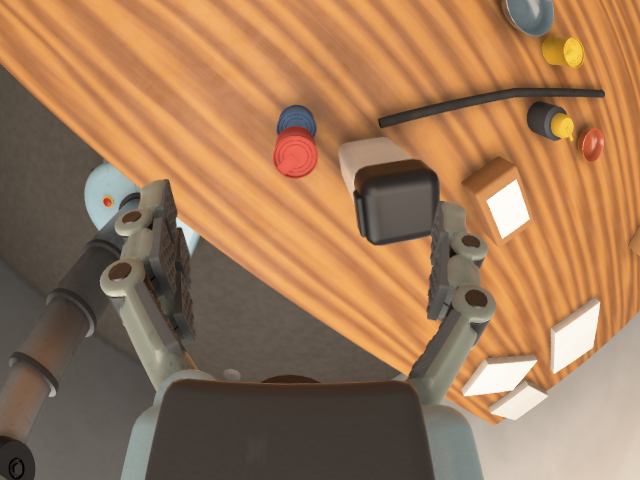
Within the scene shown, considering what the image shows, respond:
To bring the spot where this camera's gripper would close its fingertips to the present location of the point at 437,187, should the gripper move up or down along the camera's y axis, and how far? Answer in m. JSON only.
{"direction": "up", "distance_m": 0.041}

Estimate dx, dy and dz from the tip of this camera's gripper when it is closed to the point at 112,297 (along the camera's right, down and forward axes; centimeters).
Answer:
(-5.3, 2.7, -6.6)

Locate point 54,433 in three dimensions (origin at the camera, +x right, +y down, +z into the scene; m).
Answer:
(-1.323, 0.964, 1.040)

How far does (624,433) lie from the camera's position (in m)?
0.763

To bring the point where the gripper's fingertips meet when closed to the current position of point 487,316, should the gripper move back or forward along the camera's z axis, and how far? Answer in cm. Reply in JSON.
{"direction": "back", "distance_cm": 5.7}

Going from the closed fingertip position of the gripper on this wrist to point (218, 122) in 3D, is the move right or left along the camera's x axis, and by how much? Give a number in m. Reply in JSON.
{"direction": "left", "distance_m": 0.143}

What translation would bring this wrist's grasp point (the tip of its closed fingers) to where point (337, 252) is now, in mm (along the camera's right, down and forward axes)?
(37, 32, 427)

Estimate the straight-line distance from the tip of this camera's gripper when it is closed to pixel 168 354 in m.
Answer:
0.091

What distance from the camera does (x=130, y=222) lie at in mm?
102

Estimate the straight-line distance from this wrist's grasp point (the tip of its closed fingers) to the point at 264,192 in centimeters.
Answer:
37.6

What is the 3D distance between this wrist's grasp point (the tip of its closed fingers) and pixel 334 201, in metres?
0.382

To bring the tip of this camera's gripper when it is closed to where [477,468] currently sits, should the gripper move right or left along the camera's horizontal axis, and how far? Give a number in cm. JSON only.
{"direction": "right", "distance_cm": 3.4}

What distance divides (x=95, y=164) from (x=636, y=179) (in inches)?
73.91

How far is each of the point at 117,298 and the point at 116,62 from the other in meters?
0.481

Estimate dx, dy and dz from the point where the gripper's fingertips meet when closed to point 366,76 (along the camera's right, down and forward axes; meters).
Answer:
(0.073, -0.225, 0.281)

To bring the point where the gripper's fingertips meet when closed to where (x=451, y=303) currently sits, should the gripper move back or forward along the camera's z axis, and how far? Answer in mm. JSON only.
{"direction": "back", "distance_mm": 49}

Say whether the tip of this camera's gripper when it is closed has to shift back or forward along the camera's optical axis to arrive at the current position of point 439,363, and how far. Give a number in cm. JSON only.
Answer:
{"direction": "back", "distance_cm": 6.8}

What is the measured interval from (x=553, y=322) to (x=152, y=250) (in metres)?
1.001

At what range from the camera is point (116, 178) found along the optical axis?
3.110 feet

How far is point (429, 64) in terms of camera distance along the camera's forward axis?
1.375ft
